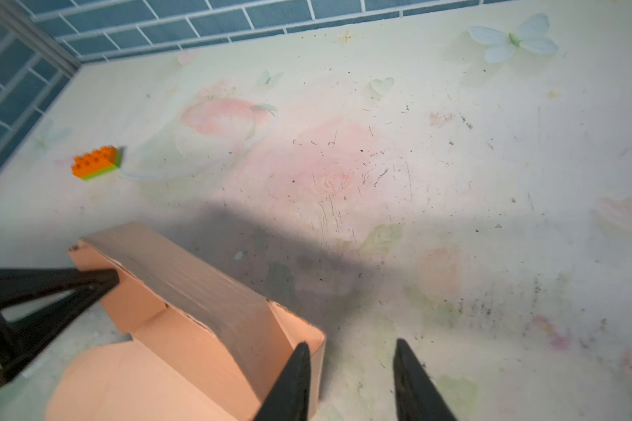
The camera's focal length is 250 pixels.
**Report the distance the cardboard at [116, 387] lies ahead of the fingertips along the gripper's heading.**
Still 8.4 centimetres.

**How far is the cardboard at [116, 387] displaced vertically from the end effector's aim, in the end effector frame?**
Around 16.3 centimetres down, I think.

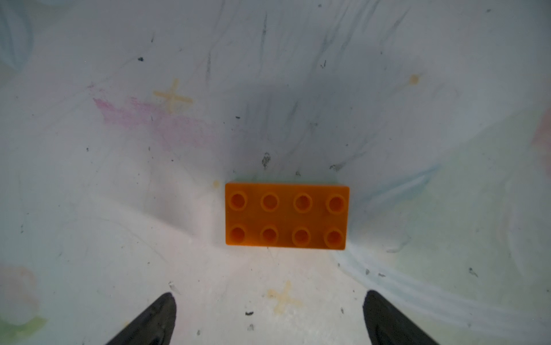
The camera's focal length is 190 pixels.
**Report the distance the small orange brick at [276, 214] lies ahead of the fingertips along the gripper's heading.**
Still 2.4 centimetres.

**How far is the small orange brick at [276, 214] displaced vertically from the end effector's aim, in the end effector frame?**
Around 3.0 centimetres up, I think.

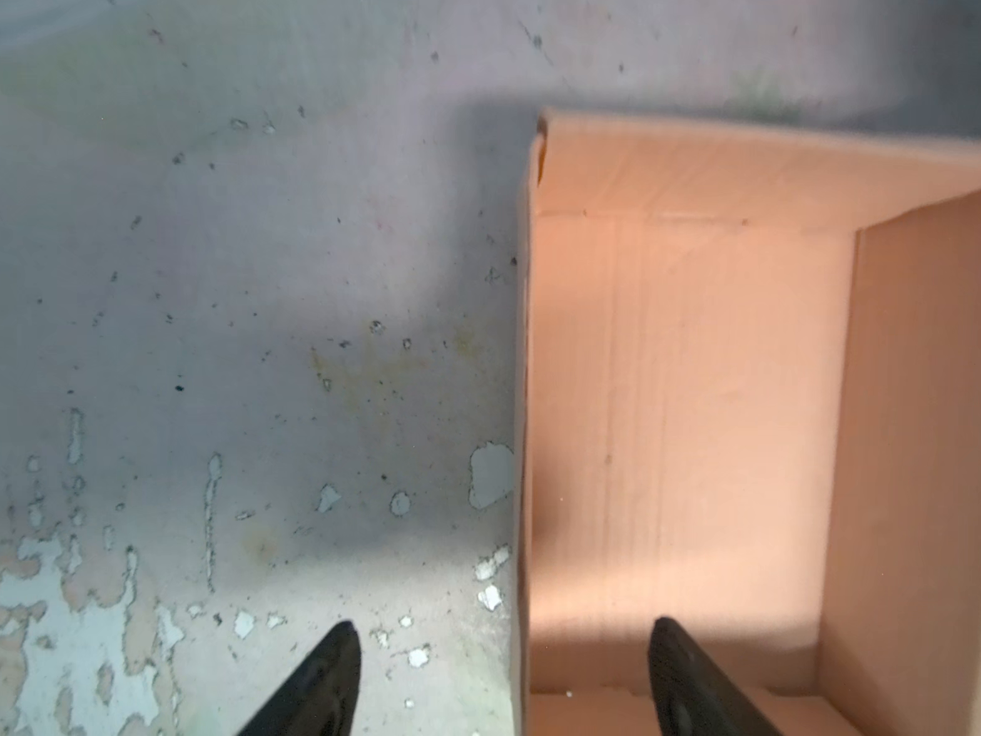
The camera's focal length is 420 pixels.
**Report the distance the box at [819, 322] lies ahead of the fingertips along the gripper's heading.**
Still 6.4 centimetres.

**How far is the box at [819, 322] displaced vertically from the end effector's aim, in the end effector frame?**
Around 4.8 centimetres up, I think.

